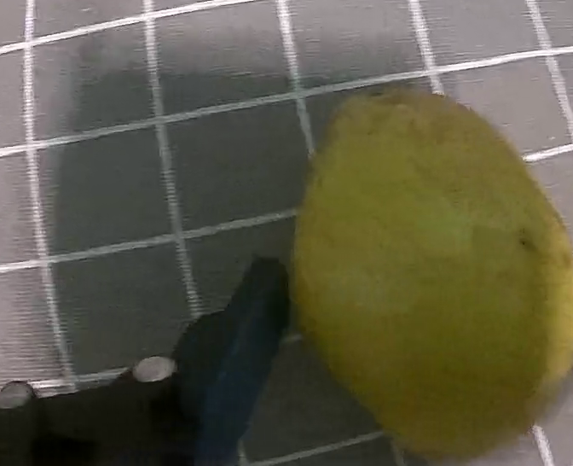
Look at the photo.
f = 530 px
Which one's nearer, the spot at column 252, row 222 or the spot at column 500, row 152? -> the spot at column 500, row 152
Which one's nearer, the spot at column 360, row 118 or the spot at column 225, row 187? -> the spot at column 360, row 118
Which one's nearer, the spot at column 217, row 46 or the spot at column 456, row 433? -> the spot at column 456, row 433
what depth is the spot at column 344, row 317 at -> 9.1 centimetres
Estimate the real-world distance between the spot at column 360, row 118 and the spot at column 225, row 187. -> 5.5 centimetres
